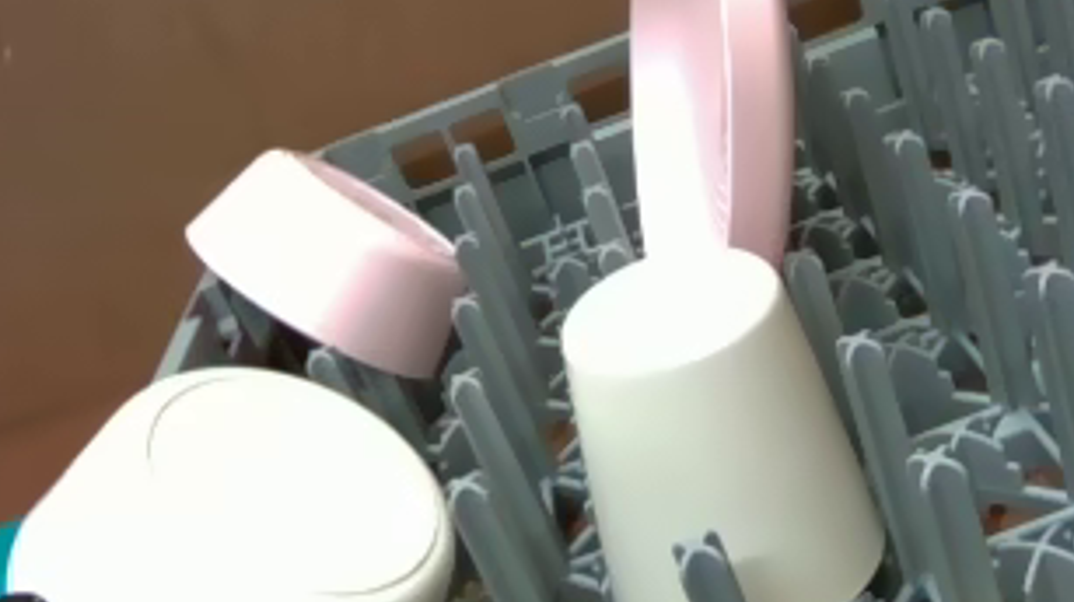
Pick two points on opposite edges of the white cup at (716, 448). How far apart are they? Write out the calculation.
Real size ≈ 6.4 cm
Opposite edges: (589, 477), (838, 421)
Size in the image = √((838 - 589)² + (477 - 421)²) = 255 px
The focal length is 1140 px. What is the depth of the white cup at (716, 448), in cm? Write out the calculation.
Distance from the camera = focal length × real size / size in the image = 1140 × 6.4 / 255 = 28.6 cm
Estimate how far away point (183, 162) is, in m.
0.61
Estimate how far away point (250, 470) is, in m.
0.30
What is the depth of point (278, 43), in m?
0.58
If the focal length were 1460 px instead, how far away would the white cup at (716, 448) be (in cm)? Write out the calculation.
Distance from the camera = focal length × real size / size in the image = 1460 × 6.4 / 255 = 36.6 cm
